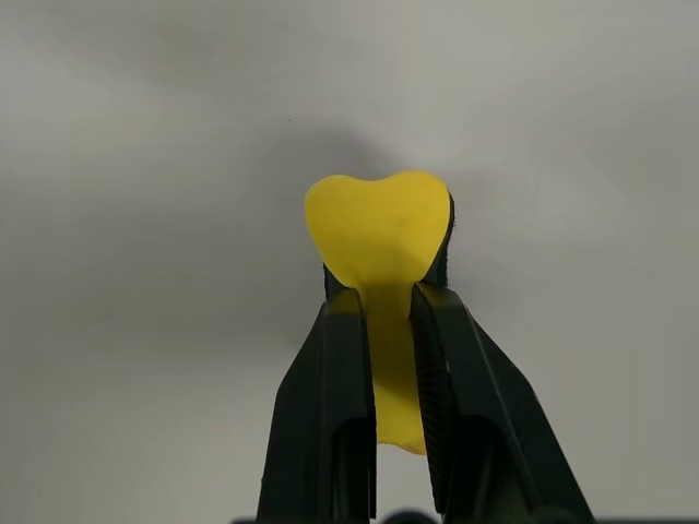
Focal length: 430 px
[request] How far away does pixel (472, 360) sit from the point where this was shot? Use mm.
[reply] Roughly 68 millimeters.
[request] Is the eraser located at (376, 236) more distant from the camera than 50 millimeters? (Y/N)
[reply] Y
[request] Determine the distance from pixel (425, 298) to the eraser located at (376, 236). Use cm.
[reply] I'd say 1.9 centimeters.
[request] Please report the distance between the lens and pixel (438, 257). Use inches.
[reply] Its depth is about 3.8 inches.
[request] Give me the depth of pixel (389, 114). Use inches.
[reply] I'd estimate 5.7 inches.
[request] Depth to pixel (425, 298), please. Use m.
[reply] Around 0.084 meters.
